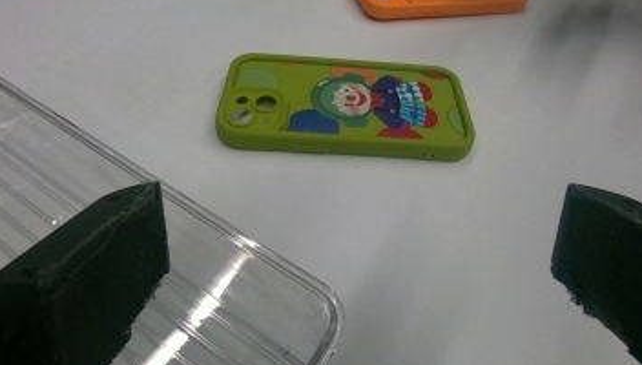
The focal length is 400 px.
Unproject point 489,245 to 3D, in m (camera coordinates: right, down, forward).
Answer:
(0.086, 0.032, 0.201)

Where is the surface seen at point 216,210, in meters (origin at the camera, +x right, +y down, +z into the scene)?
(-0.053, 0.014, 0.202)

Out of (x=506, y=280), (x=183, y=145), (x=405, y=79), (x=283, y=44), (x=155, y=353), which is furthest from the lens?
(x=283, y=44)

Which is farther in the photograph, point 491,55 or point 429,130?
point 491,55

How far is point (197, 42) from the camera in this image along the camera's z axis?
28.7 cm

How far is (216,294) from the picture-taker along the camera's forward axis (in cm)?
17.5

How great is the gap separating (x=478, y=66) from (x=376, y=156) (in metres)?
0.129

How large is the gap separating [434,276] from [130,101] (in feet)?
0.675

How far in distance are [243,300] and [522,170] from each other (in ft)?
0.571

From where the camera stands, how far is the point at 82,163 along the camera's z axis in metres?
0.215

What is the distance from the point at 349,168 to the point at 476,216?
7.3cm

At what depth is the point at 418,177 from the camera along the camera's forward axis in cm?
22.4

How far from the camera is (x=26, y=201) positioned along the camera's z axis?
0.650ft

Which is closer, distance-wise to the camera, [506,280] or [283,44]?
[506,280]

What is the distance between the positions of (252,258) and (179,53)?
6.68 inches

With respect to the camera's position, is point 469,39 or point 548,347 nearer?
point 548,347

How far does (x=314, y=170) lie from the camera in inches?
8.73

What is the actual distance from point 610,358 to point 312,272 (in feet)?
0.440

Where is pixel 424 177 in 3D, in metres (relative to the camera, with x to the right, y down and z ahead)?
(0.059, -0.003, 0.224)

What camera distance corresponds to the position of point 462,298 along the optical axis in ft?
0.599

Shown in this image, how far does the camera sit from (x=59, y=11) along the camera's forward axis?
0.300m

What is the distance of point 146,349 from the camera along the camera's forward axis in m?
0.160

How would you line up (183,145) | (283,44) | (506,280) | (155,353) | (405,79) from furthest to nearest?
(283,44), (405,79), (183,145), (506,280), (155,353)
